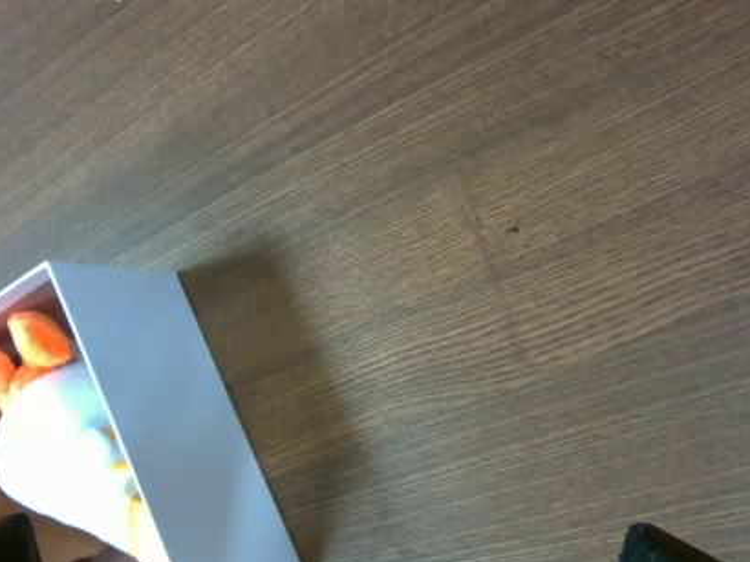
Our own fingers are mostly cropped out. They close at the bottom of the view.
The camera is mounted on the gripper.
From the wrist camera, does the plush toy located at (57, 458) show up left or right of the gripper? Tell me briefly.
Left, as far as I can tell.

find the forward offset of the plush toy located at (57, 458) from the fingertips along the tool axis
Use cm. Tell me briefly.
16.0 cm forward.

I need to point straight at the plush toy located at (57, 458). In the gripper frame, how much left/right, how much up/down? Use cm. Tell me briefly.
Go 13.6 cm left and 10.4 cm down.

